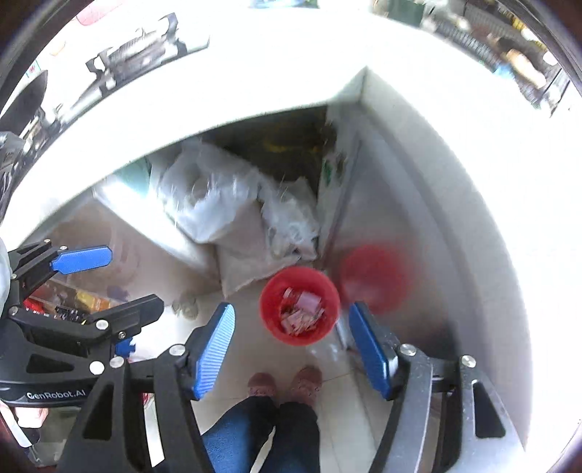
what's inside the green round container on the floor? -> The round container on the floor is red, not green, and it holds some small pale and pinkish items.
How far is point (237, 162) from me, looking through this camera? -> ~38.8 centimetres.
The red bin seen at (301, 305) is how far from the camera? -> ~69.9 centimetres.
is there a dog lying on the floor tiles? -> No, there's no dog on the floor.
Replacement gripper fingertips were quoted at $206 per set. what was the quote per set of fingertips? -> $206 per set
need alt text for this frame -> Wide-angle view past a black gripper with blue fingertips, looking under a white surface at plastic bags and a round container on a tiled floor.
